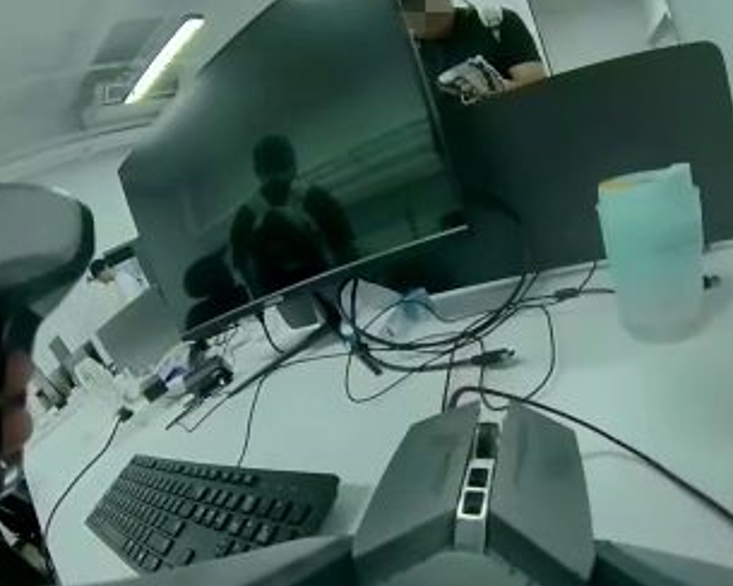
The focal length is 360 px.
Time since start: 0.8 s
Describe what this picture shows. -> A tilted view of a pale office desk with a dark monitor, a keyboard, tangled cables and a translucent cup, with a gripper at the bottom and a person behind a partition.
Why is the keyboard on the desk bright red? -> It isn't red; it's black.
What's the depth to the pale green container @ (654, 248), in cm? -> 21.0 cm
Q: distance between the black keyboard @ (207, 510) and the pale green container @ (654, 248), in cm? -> 41.8 cm
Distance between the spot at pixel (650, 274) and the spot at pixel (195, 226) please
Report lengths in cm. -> 61.9 cm
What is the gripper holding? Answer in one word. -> Nothing
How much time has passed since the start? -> 0.8 s
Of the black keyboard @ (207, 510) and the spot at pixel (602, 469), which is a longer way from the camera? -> The black keyboard @ (207, 510)
